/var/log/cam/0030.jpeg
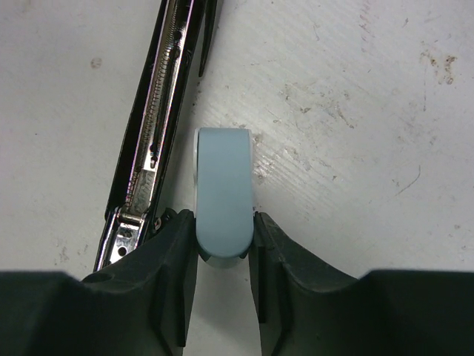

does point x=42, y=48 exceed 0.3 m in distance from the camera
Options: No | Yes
No
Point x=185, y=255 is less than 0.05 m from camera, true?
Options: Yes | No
No
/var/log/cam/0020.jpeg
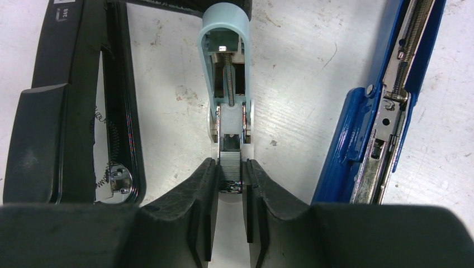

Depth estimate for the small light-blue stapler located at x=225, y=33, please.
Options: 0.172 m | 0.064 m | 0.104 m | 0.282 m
0.104 m
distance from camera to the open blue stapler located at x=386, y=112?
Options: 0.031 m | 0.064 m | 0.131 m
0.131 m
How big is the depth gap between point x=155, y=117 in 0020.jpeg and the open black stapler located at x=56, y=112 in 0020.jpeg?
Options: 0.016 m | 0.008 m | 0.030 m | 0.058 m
0.058 m
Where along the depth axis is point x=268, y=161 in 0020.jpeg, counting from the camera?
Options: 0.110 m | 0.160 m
0.160 m
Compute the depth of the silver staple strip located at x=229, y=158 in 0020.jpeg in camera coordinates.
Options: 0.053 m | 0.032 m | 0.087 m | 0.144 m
0.144 m
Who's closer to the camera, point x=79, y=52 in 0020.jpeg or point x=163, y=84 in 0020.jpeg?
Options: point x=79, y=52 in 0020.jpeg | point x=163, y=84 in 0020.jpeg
point x=79, y=52 in 0020.jpeg
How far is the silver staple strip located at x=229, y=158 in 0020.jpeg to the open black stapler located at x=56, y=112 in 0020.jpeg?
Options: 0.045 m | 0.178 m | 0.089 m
0.089 m
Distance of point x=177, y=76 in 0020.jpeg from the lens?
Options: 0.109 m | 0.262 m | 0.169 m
0.169 m
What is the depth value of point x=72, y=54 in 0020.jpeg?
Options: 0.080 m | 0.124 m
0.124 m
